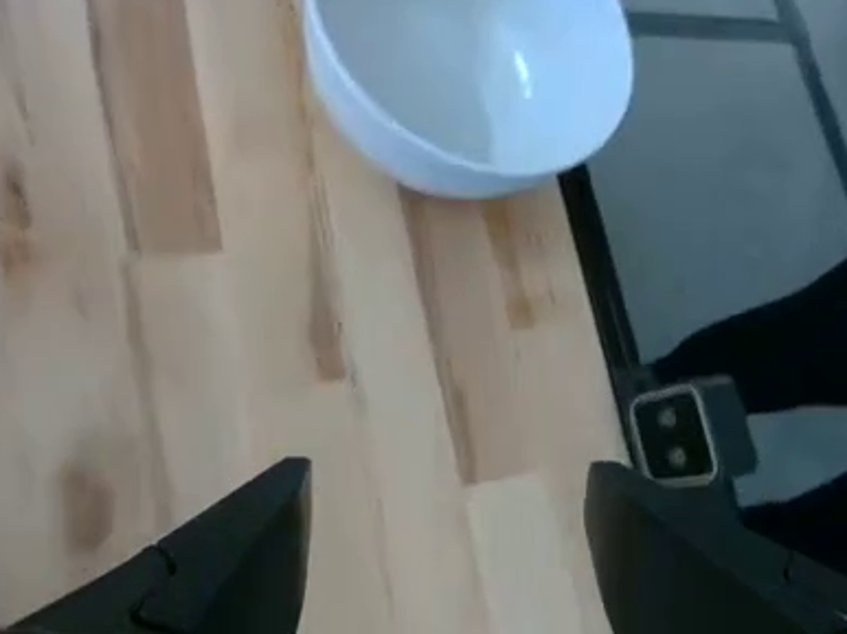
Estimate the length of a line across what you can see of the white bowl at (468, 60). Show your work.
Physical size ≈ 13.9 cm
Edge pixels: (314, 85), (630, 85)
Size in pixels = 630 − 314 = 316 px
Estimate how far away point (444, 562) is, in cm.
30.8
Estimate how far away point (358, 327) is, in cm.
32.1
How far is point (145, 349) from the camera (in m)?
0.288
